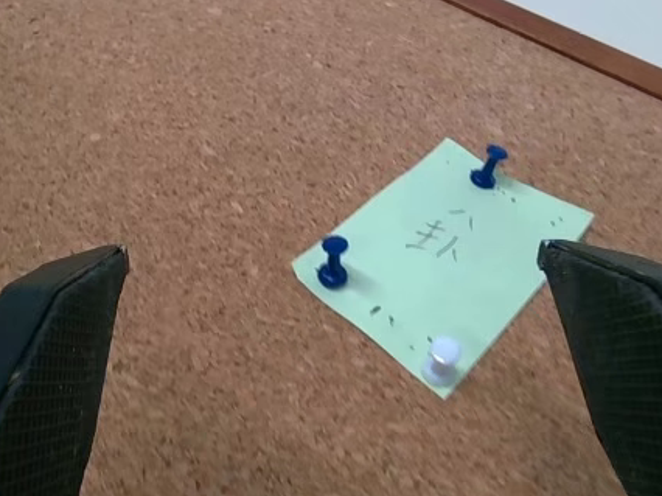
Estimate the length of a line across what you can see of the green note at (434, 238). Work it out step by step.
Physical size ≈ 5.1 cm
Endpoints: (378, 193), (521, 310)
Apparent size = √((521 - 378)² + (310 - 193)²) = 185 px
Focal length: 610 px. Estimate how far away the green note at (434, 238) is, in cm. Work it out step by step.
Depth = focal length · physical size / apparent size = 610 · 5.1 / 185 = 16.8 cm
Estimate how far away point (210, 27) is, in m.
0.240
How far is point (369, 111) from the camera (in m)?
0.208
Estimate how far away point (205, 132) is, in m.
0.196
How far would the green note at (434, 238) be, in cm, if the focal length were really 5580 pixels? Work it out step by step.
Depth = focal length · physical size / apparent size = 5580 · 5.1 / 185 = 153.8 cm
